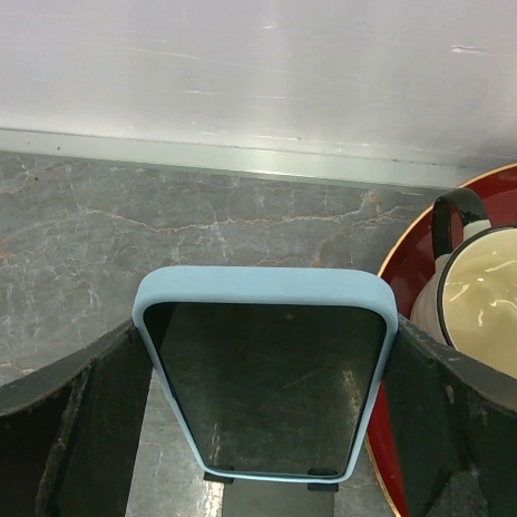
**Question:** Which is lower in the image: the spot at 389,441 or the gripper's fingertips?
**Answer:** the spot at 389,441

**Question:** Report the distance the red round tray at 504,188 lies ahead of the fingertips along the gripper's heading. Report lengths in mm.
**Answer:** 162

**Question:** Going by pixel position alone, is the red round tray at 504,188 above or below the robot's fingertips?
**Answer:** above

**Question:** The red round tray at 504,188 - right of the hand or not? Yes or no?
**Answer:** yes

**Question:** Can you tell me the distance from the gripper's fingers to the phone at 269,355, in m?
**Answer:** 0.019

